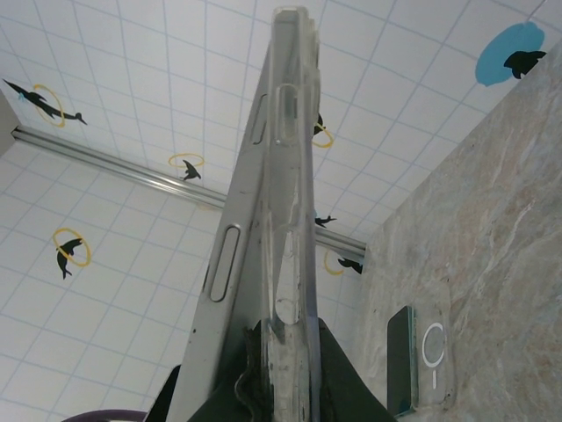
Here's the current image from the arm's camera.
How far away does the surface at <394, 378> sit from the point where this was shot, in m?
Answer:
I'd say 0.482 meters.
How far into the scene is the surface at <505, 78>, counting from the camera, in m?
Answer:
Looks like 0.468 meters.
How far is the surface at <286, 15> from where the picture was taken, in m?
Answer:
That's 0.118 meters.
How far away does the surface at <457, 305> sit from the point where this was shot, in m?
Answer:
It's 0.415 meters away.
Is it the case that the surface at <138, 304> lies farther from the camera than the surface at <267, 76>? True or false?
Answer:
true
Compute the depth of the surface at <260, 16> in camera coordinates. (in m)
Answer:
About 0.491 meters from the camera.
